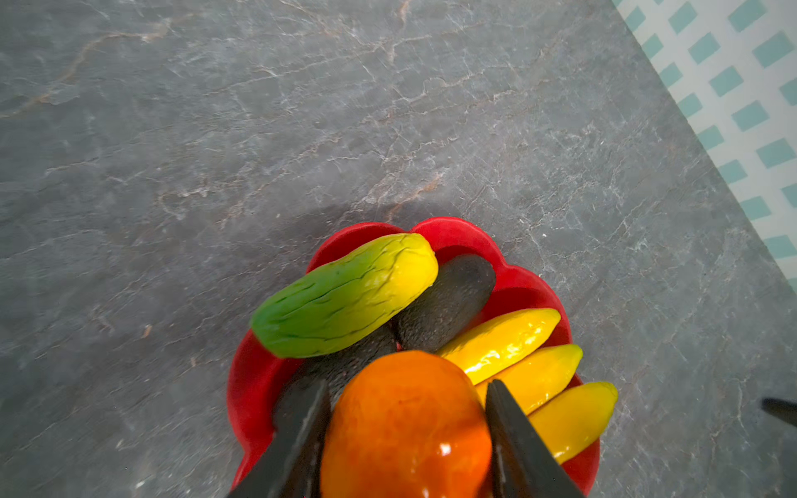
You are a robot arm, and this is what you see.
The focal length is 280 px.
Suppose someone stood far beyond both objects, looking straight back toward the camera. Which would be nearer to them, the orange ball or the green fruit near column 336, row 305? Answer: The green fruit.
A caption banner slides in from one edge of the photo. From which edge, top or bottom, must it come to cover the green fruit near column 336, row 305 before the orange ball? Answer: Top.
